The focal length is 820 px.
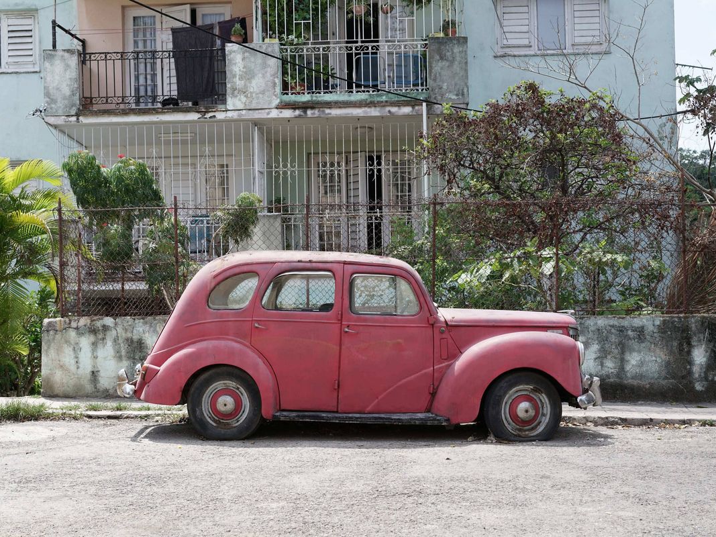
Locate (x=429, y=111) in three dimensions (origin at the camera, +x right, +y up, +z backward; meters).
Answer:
(1.28, 2.80, -14.63)

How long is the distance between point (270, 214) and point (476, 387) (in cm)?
494

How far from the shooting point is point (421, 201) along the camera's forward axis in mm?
11890

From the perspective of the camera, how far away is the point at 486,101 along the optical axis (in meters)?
15.3

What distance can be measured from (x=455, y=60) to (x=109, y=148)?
700 centimetres

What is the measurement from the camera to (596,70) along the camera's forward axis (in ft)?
50.0

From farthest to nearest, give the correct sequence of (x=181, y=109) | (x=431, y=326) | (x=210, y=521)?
(x=181, y=109), (x=431, y=326), (x=210, y=521)

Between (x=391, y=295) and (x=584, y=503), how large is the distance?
112 inches

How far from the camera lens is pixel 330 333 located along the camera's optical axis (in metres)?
7.47

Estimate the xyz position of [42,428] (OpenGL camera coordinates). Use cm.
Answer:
(-317, -161, -824)

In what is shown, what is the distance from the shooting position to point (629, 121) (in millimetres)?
14769

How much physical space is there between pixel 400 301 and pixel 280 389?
1.37 m

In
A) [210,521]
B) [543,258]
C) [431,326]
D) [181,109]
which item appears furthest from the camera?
[181,109]

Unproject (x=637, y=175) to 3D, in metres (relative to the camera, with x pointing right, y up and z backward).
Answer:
(4.00, 1.33, -11.75)

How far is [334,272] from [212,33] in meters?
8.94

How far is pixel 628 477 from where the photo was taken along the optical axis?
6018 millimetres

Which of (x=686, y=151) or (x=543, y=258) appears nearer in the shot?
(x=543, y=258)

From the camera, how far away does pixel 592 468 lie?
20.7ft

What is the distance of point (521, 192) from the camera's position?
38.8ft

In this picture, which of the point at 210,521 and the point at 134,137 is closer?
the point at 210,521

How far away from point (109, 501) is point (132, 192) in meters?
7.52

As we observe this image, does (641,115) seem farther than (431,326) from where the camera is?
Yes

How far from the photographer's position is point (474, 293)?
10.0m
